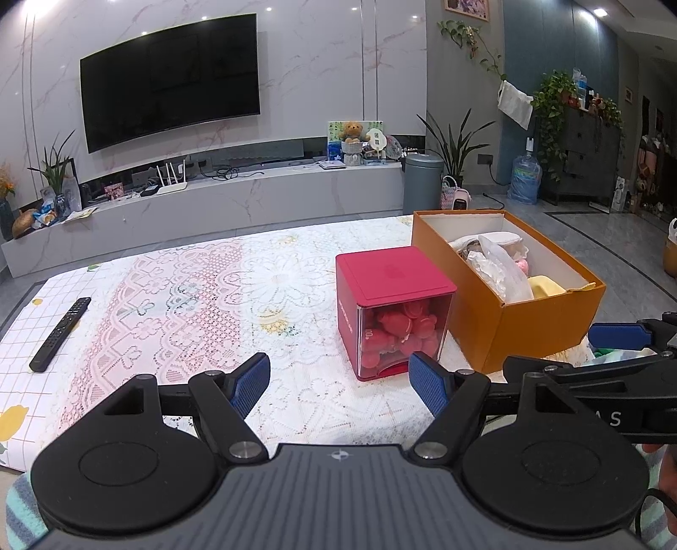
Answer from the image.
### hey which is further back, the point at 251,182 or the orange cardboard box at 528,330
The point at 251,182 is the more distant one.

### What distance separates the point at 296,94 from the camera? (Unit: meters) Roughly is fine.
1.7 meters or so.

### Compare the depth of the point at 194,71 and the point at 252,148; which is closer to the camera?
The point at 194,71 sits closer.

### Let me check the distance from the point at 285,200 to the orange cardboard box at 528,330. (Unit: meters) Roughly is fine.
Roughly 1.7 meters in a straight line.

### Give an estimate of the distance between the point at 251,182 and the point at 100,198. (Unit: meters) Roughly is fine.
Close to 1.2 meters.

